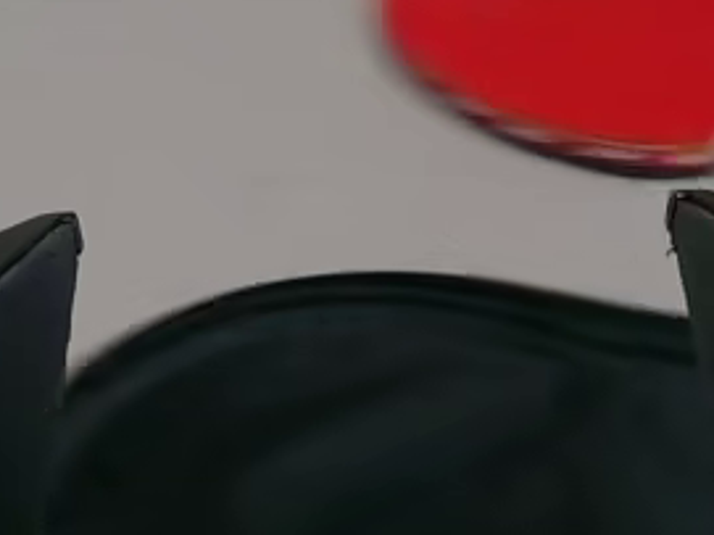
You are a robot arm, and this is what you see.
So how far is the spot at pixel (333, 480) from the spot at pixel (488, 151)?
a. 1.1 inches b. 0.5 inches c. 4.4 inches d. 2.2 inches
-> c. 4.4 inches
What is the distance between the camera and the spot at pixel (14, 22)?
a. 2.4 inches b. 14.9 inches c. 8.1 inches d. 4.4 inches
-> b. 14.9 inches
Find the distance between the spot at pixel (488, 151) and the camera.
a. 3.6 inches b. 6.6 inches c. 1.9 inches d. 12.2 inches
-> d. 12.2 inches
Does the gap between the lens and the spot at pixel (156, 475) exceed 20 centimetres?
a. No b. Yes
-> b. Yes
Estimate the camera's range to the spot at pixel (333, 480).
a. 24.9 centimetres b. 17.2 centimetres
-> a. 24.9 centimetres
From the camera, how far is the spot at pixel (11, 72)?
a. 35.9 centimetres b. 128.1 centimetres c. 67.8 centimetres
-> a. 35.9 centimetres
